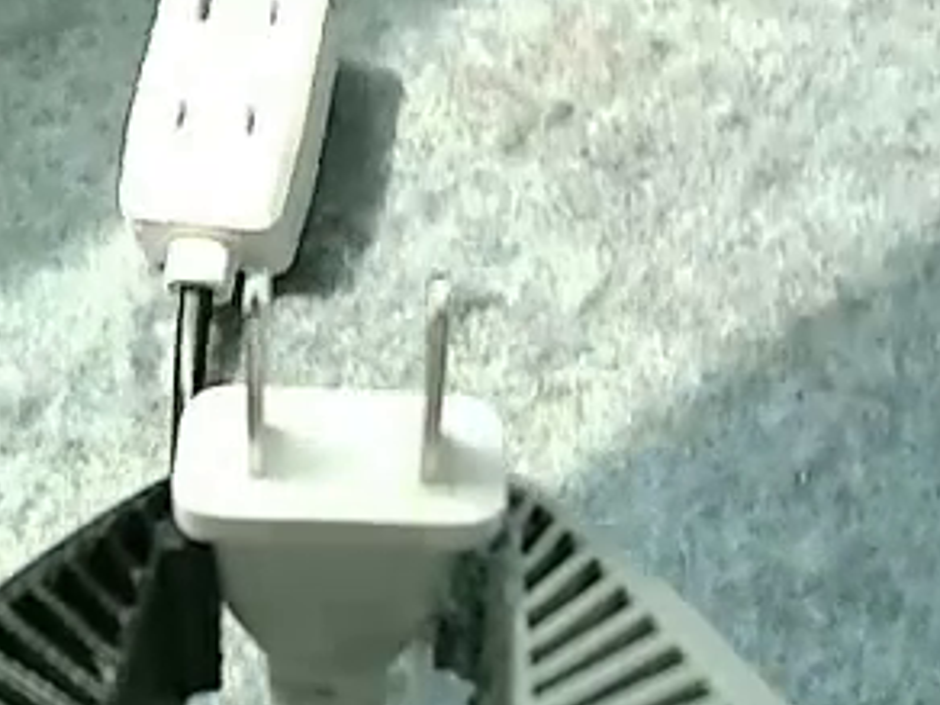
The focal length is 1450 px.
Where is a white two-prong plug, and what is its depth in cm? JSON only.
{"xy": [333, 500], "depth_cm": 11.6}
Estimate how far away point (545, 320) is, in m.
0.239
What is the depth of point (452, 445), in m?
0.119
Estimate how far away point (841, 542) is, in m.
0.217
